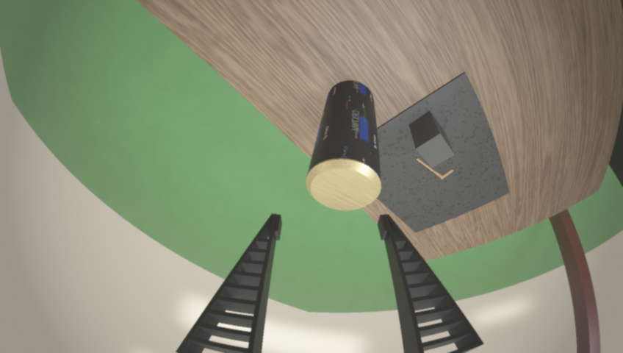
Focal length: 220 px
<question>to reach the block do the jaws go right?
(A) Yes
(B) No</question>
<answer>A</answer>
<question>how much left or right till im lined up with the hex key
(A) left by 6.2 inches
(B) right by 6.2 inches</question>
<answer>B</answer>
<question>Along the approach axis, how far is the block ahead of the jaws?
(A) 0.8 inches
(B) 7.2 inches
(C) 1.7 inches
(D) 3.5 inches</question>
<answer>D</answer>
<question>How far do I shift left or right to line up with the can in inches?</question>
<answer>Right by 0.4 inches.</answer>
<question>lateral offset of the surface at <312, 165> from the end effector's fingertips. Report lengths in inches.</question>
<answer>Left by 0.5 inches.</answer>
